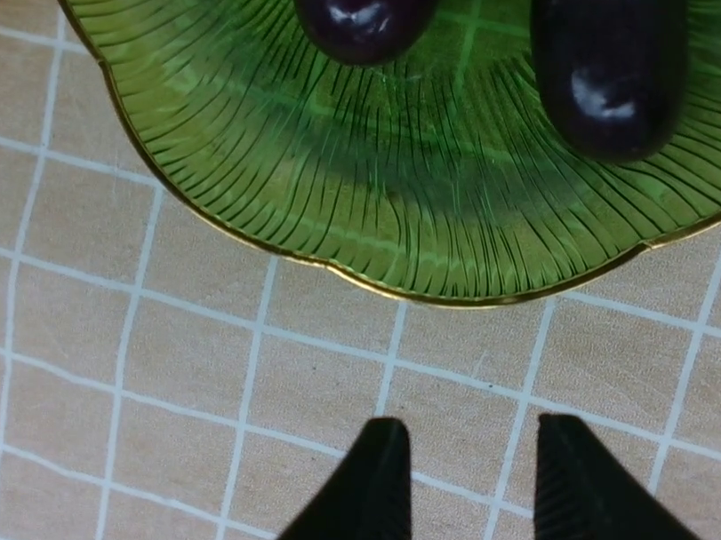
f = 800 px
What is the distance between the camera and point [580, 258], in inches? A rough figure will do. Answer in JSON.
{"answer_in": 9}
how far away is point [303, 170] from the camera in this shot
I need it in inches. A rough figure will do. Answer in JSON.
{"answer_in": 11}
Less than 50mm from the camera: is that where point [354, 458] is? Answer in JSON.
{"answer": false}
